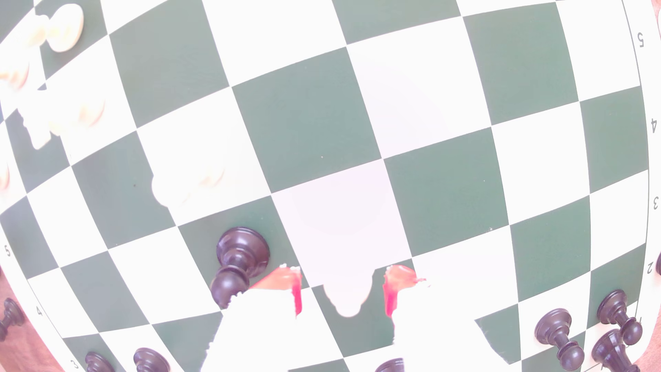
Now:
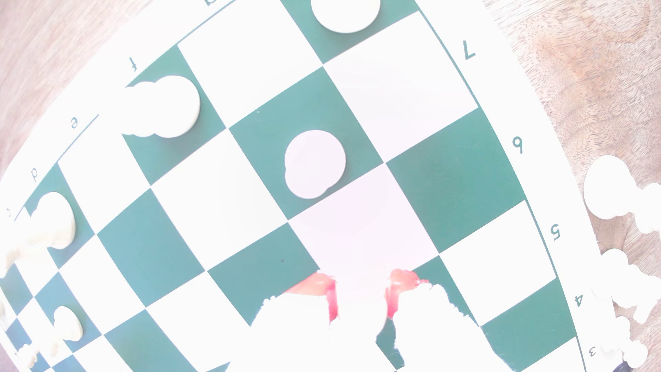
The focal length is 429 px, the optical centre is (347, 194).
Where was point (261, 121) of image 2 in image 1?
out of view
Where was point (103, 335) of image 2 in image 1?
[108, 35]
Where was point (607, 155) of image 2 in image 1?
out of view
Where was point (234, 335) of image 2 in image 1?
[308, 25]
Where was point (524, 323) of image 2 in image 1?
[614, 121]
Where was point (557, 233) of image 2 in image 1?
[641, 40]
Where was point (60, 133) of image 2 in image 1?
out of view
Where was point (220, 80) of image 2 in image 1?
out of view
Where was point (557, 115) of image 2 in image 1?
out of view
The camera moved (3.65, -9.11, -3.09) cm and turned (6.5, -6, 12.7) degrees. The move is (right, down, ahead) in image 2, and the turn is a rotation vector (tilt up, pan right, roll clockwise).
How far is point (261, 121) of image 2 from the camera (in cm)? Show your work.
Match in image 1: out of view, so can't triangulate
Depth ~ 13.6 cm
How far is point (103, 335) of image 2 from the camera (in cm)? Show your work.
Match in image 1: (108, 35)
Lens distortion: too large to triangulate
Depth ~ 16.0 cm
